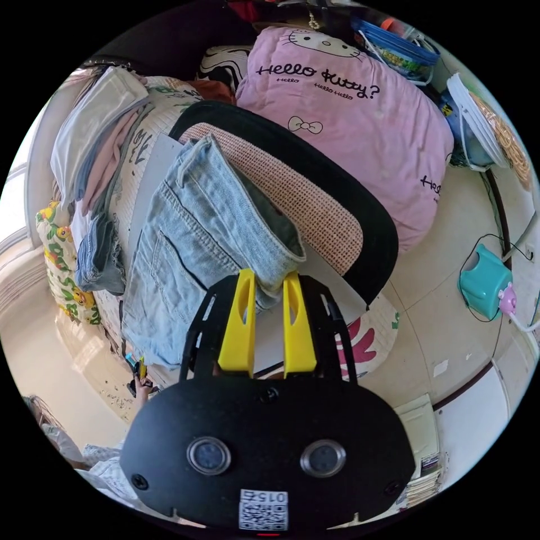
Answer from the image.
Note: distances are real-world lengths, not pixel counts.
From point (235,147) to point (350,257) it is 8 in.
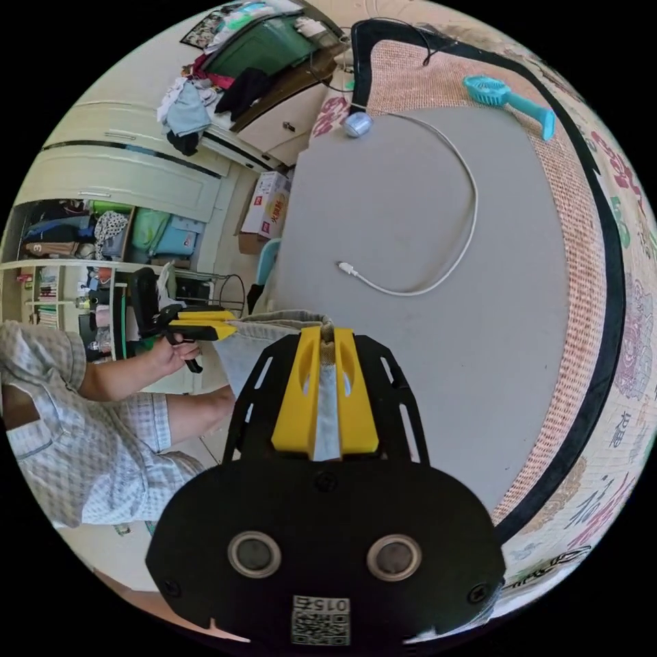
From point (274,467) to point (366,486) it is 1 in.
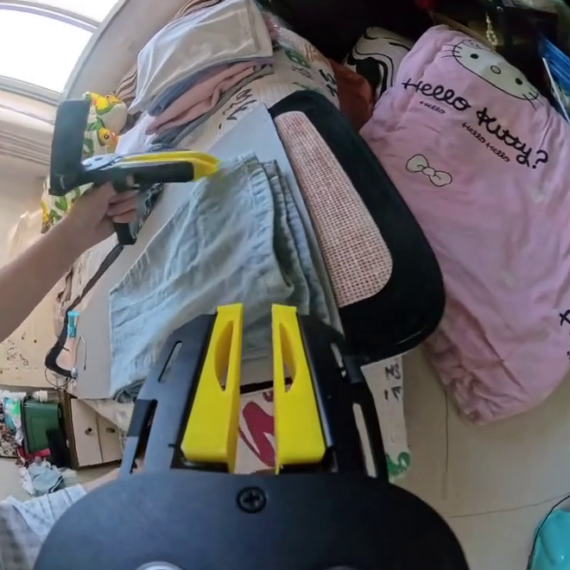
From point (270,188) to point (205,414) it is 10 in.
